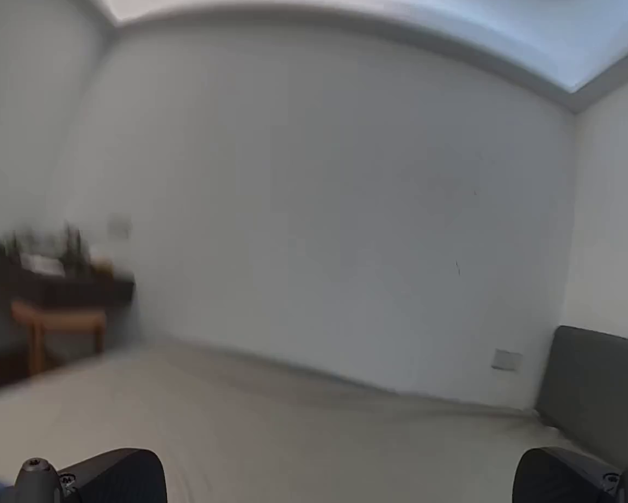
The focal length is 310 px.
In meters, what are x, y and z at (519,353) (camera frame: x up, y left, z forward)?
(-0.490, -1.049, 1.282)

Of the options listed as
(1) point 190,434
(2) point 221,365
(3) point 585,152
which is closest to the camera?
(1) point 190,434

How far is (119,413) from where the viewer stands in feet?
2.10

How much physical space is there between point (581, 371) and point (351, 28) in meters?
2.19

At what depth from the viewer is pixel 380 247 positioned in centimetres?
143.0

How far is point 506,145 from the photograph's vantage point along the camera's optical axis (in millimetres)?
1428

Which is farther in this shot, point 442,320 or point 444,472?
point 442,320

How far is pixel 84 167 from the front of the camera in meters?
1.67

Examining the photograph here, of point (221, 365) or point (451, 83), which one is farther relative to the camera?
point (451, 83)

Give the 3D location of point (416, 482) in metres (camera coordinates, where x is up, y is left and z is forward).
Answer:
(-0.612, -0.269, 0.636)

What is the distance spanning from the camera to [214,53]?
5.482 ft

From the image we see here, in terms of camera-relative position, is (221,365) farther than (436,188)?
No

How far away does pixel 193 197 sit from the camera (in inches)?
61.62

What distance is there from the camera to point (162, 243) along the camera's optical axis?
1.56m

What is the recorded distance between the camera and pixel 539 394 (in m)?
1.23

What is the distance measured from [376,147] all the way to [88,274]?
4.894 ft

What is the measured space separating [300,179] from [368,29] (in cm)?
99.5

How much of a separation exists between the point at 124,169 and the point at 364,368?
1764mm

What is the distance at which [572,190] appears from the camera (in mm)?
1359

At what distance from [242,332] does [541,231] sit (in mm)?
1642

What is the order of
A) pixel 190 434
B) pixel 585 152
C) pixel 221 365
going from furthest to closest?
1. pixel 585 152
2. pixel 221 365
3. pixel 190 434

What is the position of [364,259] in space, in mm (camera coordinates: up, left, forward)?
(-33, -237, 1431)

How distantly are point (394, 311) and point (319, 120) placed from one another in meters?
1.04
